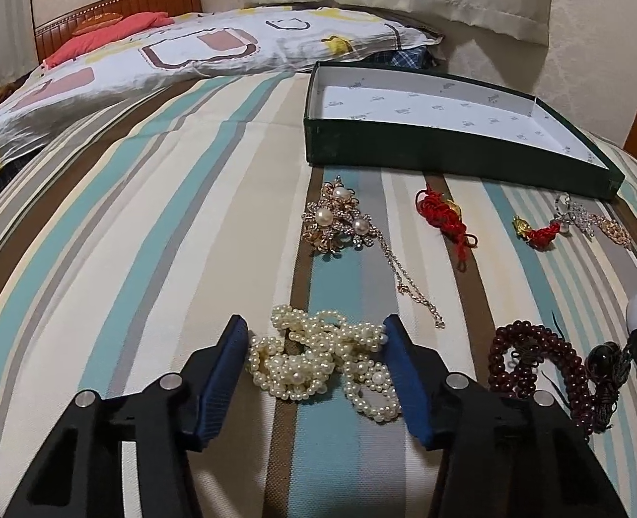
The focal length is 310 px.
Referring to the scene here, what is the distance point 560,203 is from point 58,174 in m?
0.490

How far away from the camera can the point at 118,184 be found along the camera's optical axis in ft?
0.667

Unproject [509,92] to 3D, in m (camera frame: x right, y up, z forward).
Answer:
(0.276, 0.236, 0.328)

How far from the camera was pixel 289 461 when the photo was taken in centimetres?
9.2

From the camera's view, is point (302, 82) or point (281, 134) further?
point (302, 82)

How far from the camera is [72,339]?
0.115 metres

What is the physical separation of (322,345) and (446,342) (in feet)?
0.186

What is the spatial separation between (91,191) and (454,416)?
10.92 inches

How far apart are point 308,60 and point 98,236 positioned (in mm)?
648

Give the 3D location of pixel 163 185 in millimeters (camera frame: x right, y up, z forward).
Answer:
(-114, 53, 200)

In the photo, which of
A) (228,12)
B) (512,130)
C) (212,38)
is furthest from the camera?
(228,12)

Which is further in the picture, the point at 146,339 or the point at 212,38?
the point at 212,38

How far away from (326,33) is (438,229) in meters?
0.751

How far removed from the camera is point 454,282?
14.7 cm

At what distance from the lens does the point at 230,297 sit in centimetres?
13.9

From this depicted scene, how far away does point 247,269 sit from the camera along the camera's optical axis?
15.1 cm

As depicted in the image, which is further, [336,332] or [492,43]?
[492,43]

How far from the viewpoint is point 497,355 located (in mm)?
111

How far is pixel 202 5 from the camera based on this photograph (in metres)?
1.757

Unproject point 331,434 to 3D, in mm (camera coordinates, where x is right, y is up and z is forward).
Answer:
(5, -65, 100)

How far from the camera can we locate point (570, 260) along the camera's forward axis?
0.157 m

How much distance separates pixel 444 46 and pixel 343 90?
2.723 feet

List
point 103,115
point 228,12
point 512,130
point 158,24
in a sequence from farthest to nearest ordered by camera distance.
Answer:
point 158,24 → point 228,12 → point 103,115 → point 512,130
